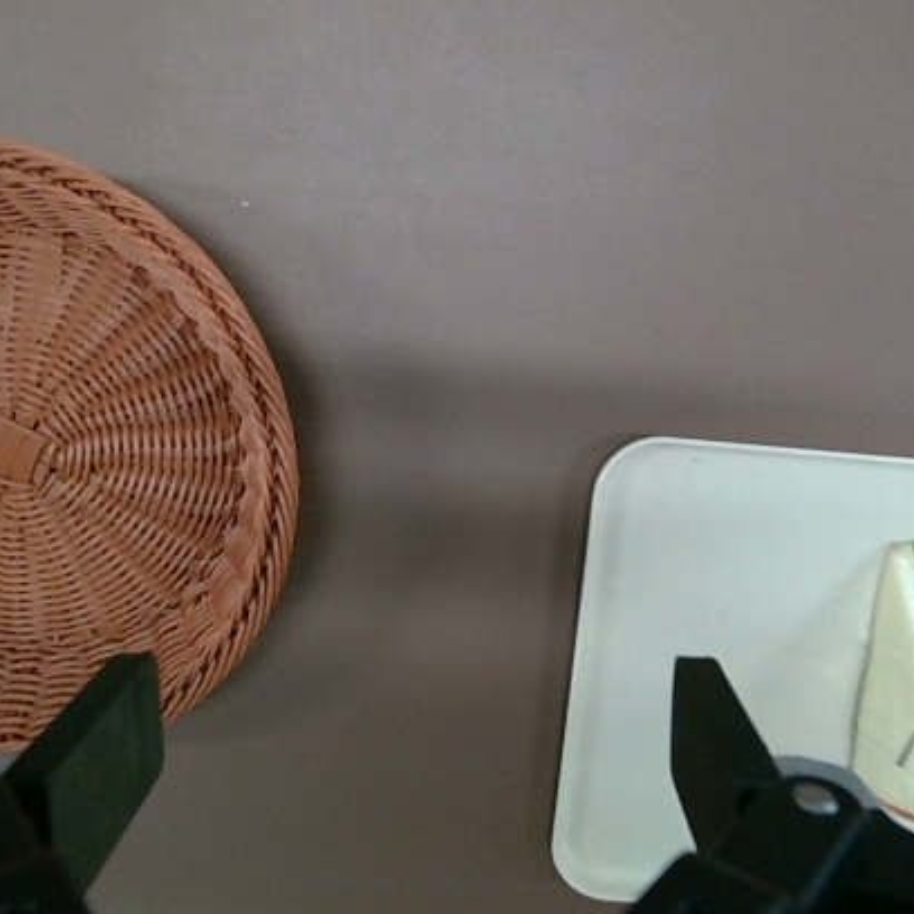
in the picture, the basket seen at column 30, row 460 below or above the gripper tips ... Above
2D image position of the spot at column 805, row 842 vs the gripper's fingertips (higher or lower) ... Lower
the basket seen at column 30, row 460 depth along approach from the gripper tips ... 268 mm
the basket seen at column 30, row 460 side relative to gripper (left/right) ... Left
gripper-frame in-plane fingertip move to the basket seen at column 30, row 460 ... Left 214 mm, down 28 mm
